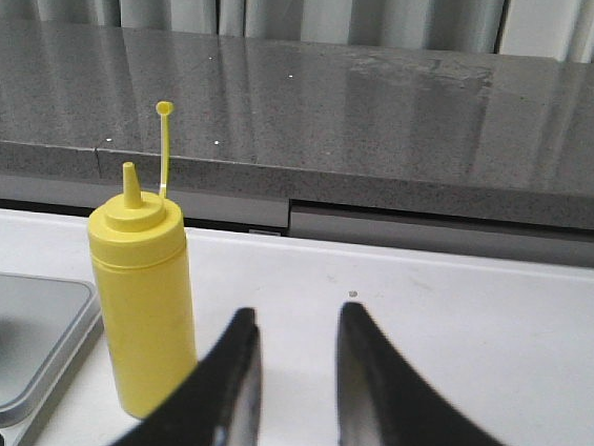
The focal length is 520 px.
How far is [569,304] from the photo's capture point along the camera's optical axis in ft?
1.752

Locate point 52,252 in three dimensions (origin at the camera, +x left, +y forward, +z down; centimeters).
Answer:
(27.3, 58.2, 3.3)

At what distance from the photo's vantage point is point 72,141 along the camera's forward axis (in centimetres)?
60.4

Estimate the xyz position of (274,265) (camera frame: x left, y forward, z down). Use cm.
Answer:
(2.4, 57.5, 4.7)

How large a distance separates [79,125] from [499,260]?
0.531 meters

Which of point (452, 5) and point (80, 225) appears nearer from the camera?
point (80, 225)

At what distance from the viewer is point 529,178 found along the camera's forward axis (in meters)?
0.567

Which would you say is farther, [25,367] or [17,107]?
[17,107]

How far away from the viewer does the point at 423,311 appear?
0.519 metres

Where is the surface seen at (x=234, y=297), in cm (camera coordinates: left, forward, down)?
(6.3, 52.9, 7.5)

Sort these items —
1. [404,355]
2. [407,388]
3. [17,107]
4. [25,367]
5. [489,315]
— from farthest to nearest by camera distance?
[17,107]
[489,315]
[404,355]
[25,367]
[407,388]

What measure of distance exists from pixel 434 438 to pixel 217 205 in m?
0.570

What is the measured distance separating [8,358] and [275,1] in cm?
90.8

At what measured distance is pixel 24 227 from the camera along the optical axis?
62.3 centimetres

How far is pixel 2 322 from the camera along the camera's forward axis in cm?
43.4

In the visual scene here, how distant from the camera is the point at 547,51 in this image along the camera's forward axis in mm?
1034

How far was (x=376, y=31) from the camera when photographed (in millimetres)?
1111

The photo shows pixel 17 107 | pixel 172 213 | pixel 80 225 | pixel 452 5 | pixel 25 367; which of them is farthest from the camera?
pixel 452 5

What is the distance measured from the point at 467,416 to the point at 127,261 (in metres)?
0.283

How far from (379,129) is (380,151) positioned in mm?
70

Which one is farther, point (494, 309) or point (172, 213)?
point (494, 309)

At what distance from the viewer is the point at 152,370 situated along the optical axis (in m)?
0.376

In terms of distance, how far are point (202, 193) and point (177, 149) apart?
0.193 feet
